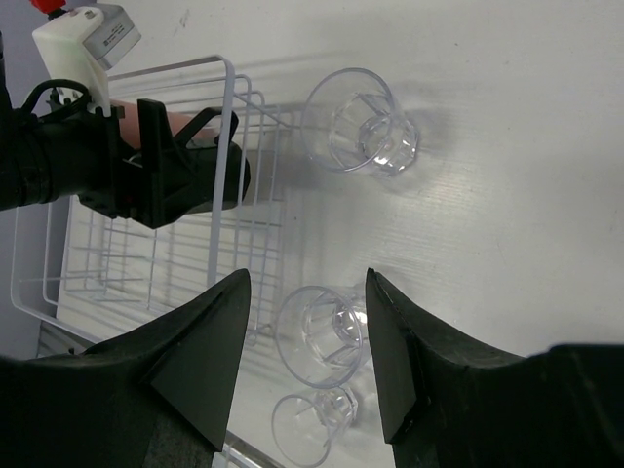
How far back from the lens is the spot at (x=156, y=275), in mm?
Its depth is about 560 millimeters.
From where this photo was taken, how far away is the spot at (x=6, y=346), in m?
I'd say 0.689 meters.
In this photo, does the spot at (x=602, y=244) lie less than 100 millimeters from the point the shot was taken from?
No.
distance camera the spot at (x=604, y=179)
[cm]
Somewhere near 28.8 centimeters.
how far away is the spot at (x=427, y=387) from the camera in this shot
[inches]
Maybe 2.4 inches.
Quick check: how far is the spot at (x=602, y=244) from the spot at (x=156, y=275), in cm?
Around 53.3 centimeters, point to point.
